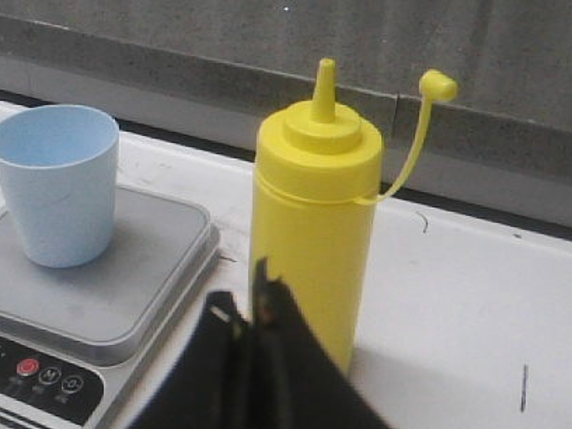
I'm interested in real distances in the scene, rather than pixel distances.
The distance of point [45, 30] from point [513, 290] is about 0.45m.
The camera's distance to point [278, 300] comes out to 0.11m.
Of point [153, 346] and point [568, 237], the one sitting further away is point [568, 237].
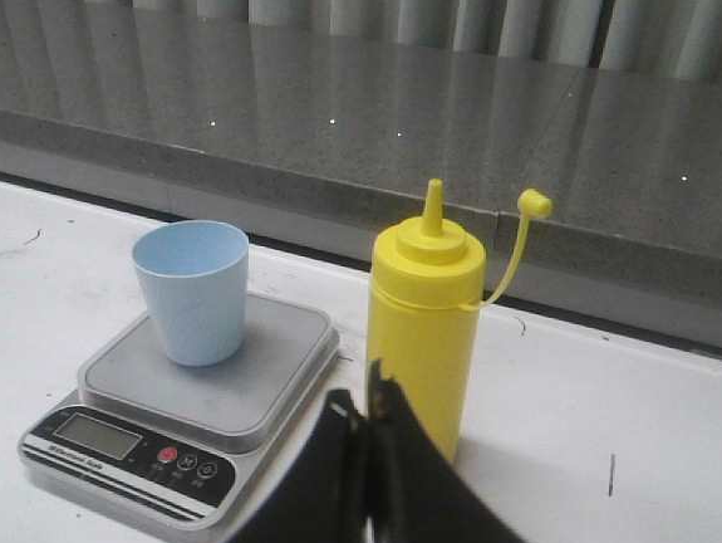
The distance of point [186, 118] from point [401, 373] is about 0.50m.
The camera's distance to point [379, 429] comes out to 0.09m.
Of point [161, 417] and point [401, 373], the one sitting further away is point [161, 417].
